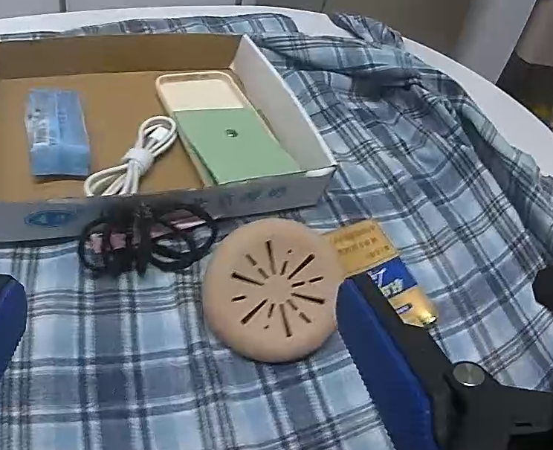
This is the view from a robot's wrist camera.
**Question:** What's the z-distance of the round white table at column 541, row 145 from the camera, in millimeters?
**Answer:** 528

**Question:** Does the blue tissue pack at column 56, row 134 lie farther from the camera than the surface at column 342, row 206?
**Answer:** no

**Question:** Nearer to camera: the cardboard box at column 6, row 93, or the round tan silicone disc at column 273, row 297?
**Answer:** round tan silicone disc

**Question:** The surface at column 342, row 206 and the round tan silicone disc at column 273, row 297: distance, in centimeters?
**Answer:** 12.2

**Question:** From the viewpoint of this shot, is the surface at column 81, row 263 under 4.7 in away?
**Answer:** no

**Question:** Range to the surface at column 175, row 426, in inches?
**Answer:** 8.5

